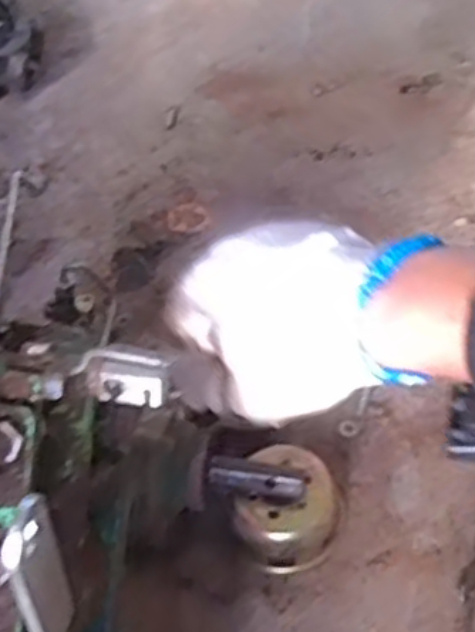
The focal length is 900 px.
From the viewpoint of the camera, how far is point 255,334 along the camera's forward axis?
40.6 cm

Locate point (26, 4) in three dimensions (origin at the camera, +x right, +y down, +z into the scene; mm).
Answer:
(-299, -444, 1315)

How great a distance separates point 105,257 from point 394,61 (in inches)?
20.92

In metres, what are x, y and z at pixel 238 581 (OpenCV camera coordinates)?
(0.001, 0.221, 0.749)

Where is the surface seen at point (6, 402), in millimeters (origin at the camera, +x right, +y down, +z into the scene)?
(-92, 35, 371)

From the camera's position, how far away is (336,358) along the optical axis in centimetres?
39.9

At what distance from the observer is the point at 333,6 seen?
4.405 feet

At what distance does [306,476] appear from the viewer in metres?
0.741

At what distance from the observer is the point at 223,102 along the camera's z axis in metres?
1.170

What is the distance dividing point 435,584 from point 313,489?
4.99 inches

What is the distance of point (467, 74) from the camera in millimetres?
1210

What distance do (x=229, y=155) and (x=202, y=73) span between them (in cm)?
17.6

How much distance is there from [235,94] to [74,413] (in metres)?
0.840

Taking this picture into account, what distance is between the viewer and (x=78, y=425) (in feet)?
1.382

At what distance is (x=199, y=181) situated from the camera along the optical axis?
3.521ft

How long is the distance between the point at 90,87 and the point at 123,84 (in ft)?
0.140

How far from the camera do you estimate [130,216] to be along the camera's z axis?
1034 millimetres

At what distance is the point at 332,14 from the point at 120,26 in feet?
1.014
